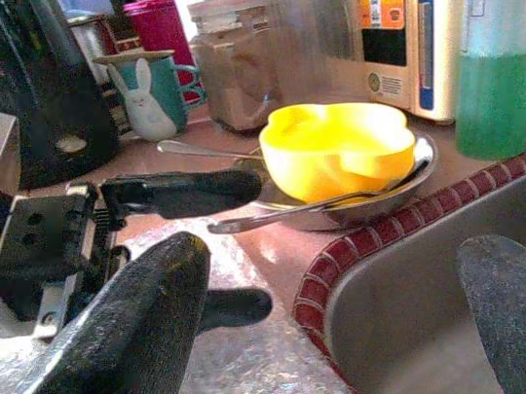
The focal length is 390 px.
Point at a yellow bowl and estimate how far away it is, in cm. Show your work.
Pixel: (349, 156)
Opposite edges: (265, 160), (412, 134)
Size in the image = √((412 − 265)² + (160 − 134)²) = 149 px
Physical size ≈ 10.2 cm
Distance from the camera = focal length × physical size ÷ size in the image = 390 × 10.2 ÷ 149 = 26.7 cm
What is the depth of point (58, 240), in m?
0.159
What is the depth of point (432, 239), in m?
0.291
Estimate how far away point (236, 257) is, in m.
0.246
